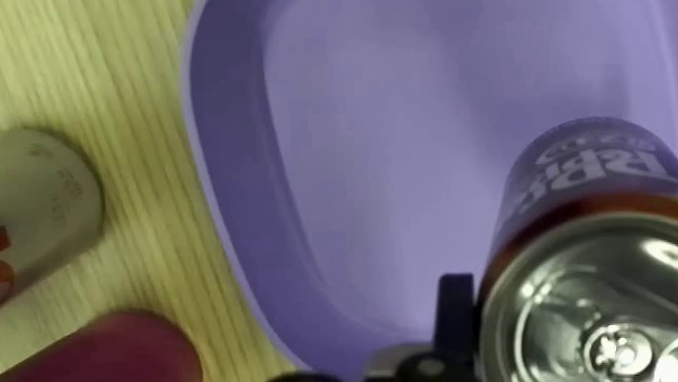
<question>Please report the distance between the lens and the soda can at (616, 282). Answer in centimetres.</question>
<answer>I'd estimate 13.0 cm.</answer>
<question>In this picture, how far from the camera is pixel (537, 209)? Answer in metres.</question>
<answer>The camera is 0.145 m from pixel (537, 209).</answer>
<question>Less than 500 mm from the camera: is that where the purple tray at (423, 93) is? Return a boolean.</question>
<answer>True</answer>
